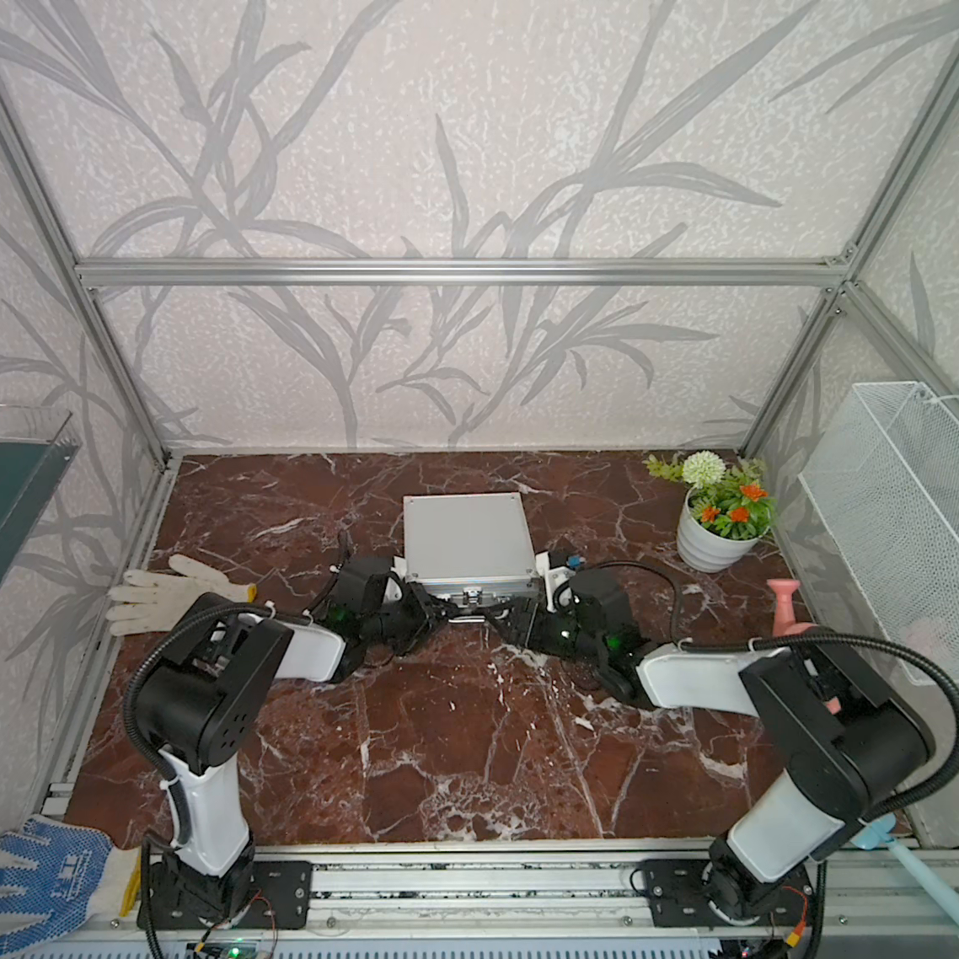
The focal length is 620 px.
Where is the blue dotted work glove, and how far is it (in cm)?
(56, 875), 76.5 cm
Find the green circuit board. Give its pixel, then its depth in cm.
(244, 955), 71.2 cm
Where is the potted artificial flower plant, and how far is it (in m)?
(725, 510), 0.946 m
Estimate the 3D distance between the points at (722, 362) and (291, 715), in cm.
95.1
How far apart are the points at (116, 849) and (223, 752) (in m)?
0.422
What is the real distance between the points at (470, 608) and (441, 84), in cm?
72.5
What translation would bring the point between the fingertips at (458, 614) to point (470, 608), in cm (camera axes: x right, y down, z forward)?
2.0, -0.4, 3.2
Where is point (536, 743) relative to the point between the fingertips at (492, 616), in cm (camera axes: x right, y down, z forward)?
5.7, 17.0, -4.9
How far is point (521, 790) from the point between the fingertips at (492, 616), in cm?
23.7
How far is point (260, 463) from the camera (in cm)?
122.4
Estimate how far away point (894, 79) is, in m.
0.785
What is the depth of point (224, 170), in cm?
86.9
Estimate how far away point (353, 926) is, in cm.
73.8
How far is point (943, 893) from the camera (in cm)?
73.6
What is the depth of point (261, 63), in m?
0.774
